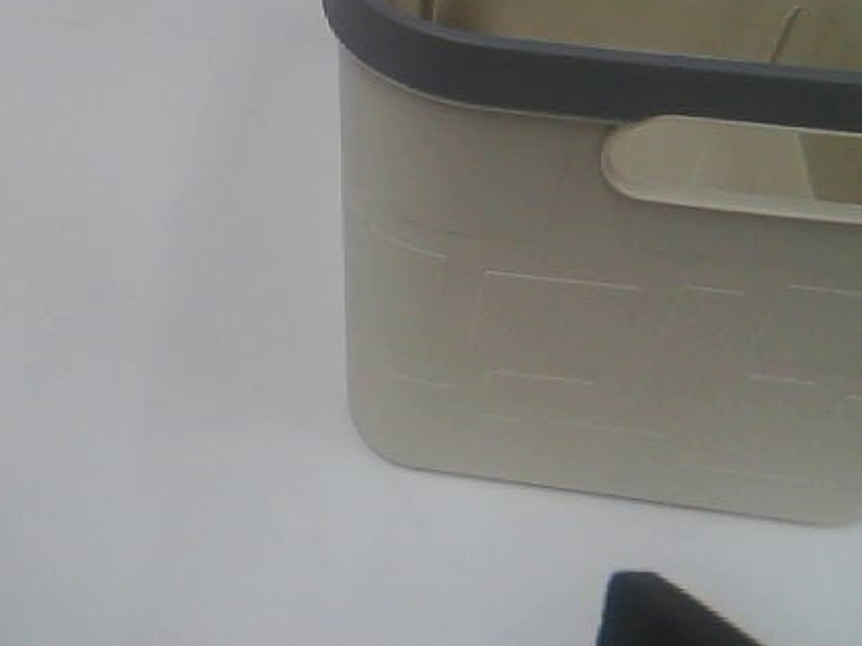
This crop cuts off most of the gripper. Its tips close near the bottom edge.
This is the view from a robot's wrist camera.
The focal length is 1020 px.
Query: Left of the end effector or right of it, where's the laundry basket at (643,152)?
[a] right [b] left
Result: a
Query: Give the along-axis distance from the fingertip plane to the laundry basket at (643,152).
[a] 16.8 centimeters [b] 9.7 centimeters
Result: a
